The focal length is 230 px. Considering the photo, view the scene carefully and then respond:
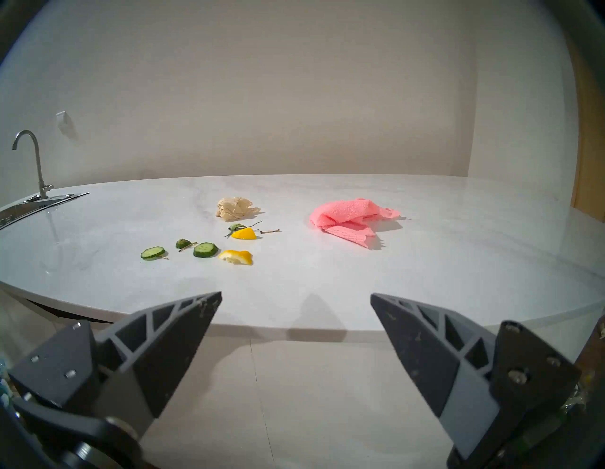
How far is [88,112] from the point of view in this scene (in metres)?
0.968

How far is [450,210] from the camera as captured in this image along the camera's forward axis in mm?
429

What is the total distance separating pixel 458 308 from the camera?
16.7cm

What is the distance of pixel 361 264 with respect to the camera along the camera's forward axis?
0.784 ft

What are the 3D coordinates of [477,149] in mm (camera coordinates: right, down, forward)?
(898, -415, 1032)

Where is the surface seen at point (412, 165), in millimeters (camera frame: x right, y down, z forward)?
(565, -328, 1101)

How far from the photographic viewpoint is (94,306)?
0.554 ft

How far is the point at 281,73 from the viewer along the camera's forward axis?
0.943 meters

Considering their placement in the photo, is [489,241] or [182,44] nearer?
[489,241]

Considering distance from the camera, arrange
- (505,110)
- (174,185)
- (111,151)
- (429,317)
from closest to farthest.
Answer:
(429,317), (174,185), (505,110), (111,151)

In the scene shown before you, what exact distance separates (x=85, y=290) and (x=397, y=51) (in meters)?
1.298

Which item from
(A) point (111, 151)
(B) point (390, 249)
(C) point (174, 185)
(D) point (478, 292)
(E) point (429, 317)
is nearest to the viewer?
(E) point (429, 317)

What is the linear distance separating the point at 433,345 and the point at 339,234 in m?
0.243

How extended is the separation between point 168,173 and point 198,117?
0.318 metres

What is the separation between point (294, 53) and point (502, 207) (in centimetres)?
97.5

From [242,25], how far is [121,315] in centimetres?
119.1

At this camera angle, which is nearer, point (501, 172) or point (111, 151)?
point (501, 172)

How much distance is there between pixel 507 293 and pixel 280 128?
40.98 inches

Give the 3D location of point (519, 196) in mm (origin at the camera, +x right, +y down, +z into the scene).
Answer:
(664, -107, 584)

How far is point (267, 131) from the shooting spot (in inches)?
40.74

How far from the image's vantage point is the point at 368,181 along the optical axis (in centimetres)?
74.0

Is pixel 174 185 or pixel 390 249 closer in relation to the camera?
pixel 390 249

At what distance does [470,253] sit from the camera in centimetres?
25.4
